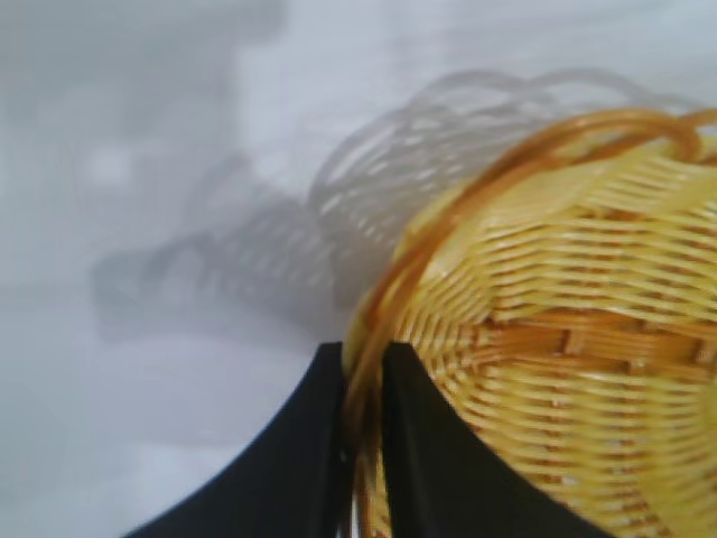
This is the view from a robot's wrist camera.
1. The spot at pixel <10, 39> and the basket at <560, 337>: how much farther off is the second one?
3.7 cm.
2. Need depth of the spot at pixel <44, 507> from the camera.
14.7 cm.
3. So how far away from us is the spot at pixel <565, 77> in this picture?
14.2 cm.
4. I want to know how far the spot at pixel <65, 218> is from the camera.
12.6 cm.
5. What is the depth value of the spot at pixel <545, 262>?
14.2 cm.
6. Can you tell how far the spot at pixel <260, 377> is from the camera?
15.0 cm.
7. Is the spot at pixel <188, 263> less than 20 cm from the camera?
Yes.
